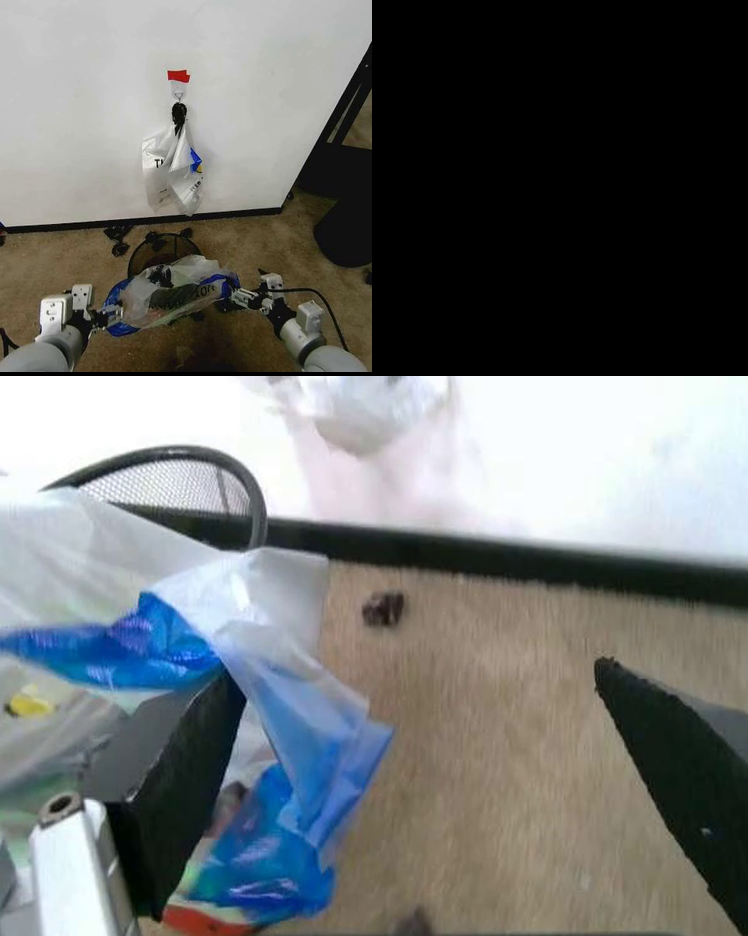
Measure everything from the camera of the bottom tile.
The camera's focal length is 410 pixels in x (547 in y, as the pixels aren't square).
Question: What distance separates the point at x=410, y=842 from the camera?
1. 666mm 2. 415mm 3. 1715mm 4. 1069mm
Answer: 2.

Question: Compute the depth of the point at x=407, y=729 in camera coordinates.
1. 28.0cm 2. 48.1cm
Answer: 2.

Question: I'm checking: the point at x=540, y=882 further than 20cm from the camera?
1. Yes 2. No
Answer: 1.

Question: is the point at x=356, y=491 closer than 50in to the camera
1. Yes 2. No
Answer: 1.

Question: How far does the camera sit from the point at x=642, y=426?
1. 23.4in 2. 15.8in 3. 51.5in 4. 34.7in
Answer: 2.

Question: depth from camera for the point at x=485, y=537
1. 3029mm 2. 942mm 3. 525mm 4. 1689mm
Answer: 3.

